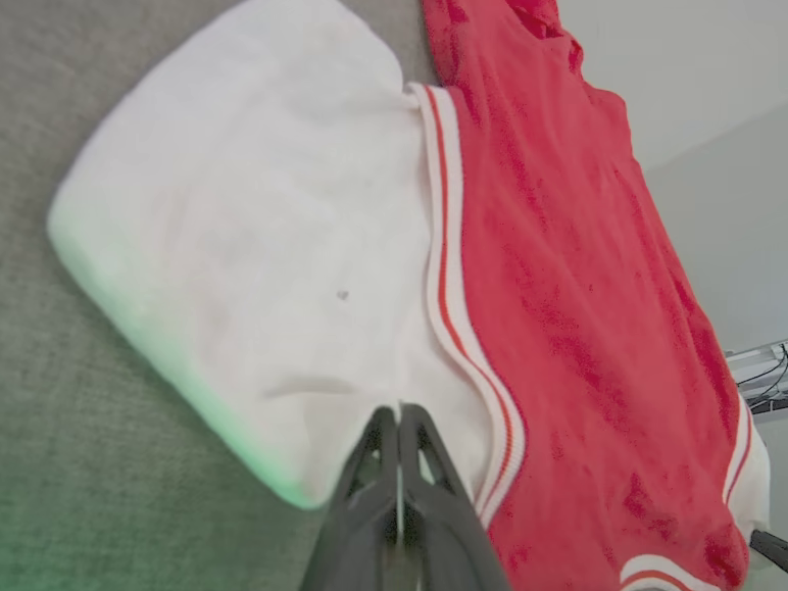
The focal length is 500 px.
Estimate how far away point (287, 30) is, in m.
0.133
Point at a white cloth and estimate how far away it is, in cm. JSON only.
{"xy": [217, 215], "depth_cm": 10.8}
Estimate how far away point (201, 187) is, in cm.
10.8
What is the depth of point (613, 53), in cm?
57.1
